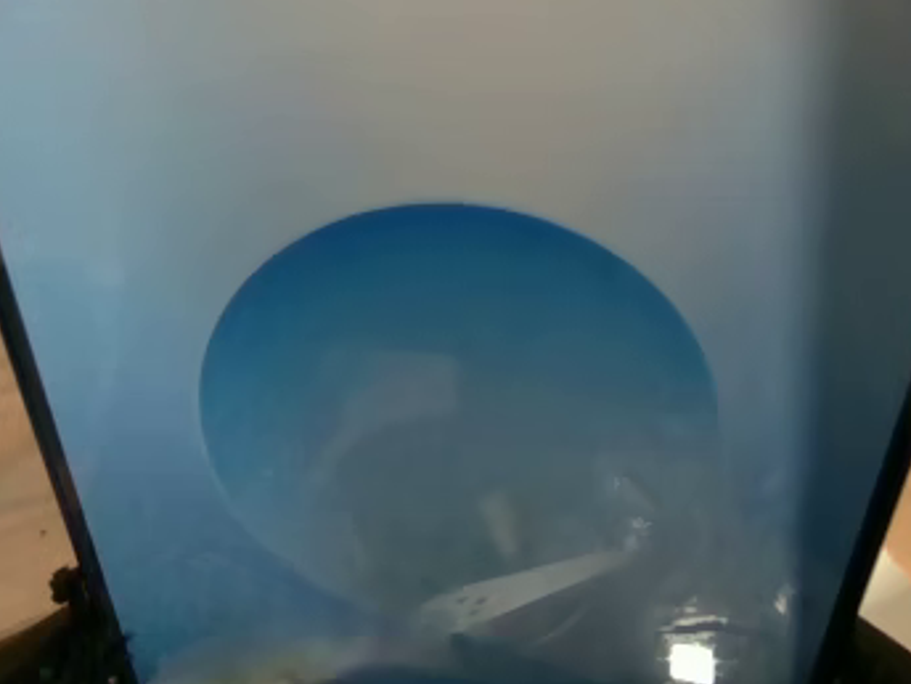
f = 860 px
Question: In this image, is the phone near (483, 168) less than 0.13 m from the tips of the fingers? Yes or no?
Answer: Yes

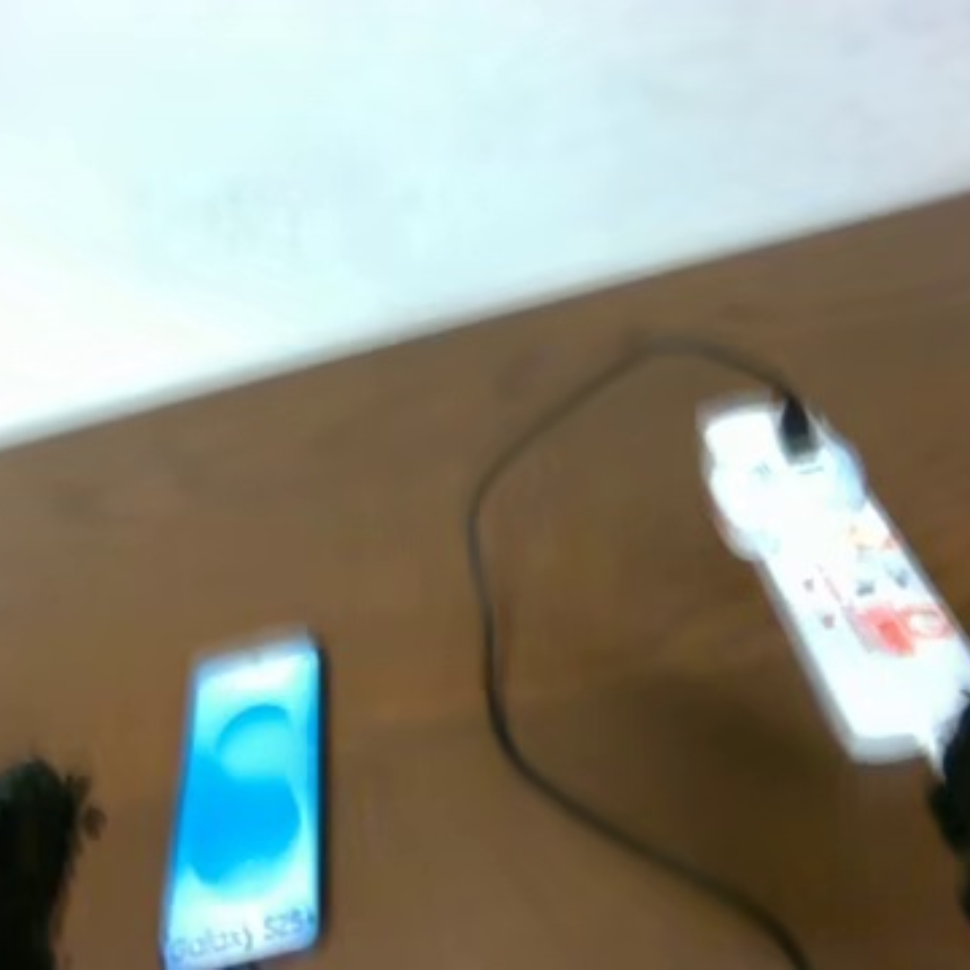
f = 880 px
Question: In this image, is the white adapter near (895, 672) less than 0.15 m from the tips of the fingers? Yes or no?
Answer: No

